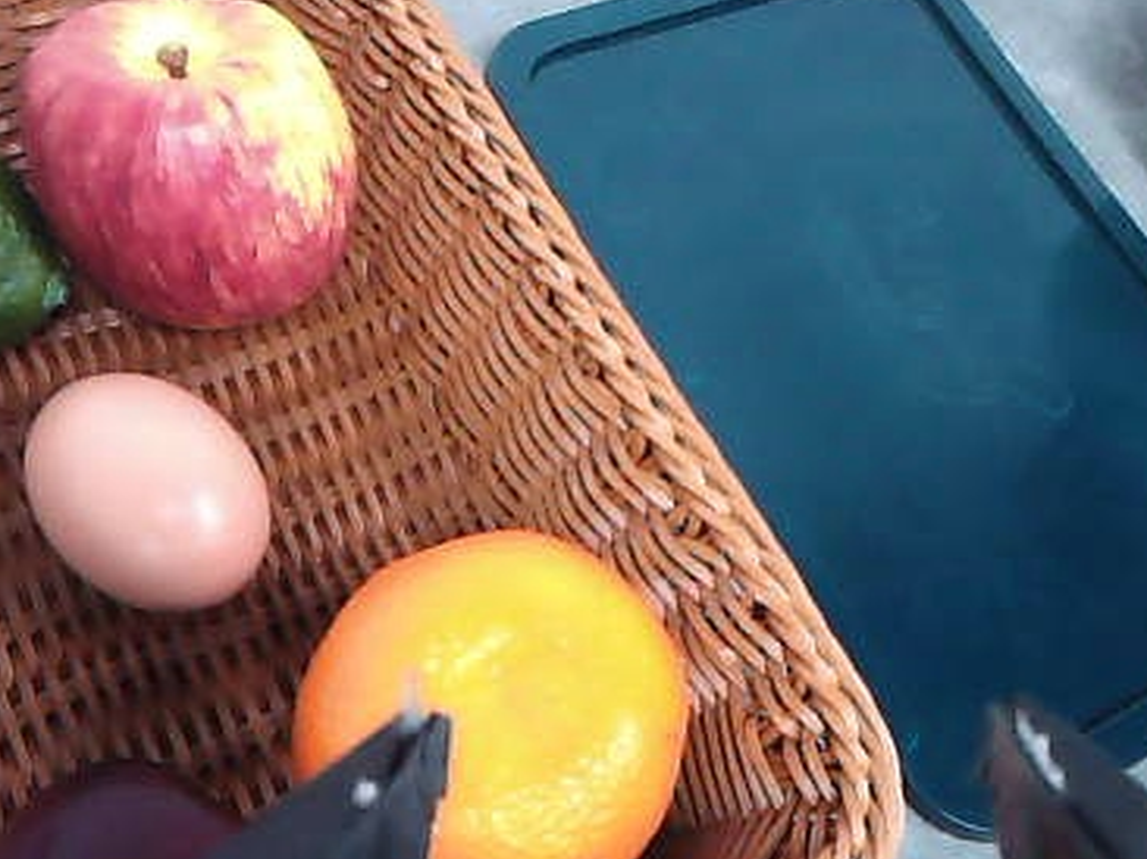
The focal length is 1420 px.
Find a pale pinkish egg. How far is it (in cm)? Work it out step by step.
Pixel: (145, 487)
Endpoints: (53, 398), (239, 584)
Size in the image = √((239 - 53)² + (584 - 398)²) = 263 px
Physical size ≈ 5.6 cm
Distance from the camera = focal length · physical size / size in the image = 1420 · 5.6 / 263 = 30.2 cm
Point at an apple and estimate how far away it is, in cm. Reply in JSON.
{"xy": [186, 133], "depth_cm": 30.2}
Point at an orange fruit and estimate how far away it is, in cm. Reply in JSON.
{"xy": [515, 634], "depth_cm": 27.1}
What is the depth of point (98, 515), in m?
0.291
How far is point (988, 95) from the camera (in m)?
0.464
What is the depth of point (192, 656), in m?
0.317
